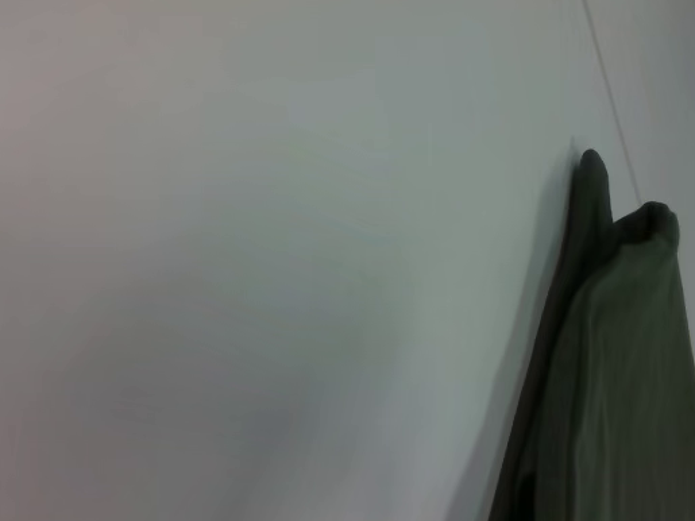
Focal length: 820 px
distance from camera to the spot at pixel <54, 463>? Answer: Roughly 0.117 m from the viewpoint.
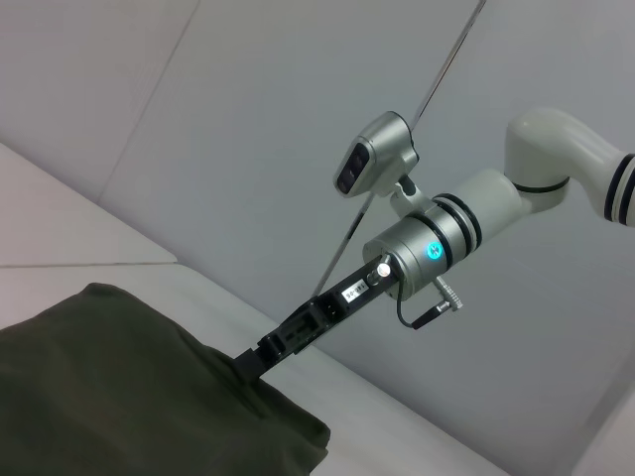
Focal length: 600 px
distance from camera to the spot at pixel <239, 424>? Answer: Roughly 0.463 m from the viewpoint.
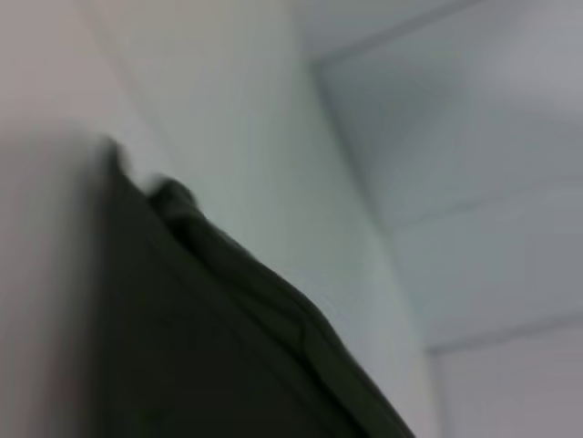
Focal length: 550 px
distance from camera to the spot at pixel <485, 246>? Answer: Roughly 1.116 m from the viewpoint.
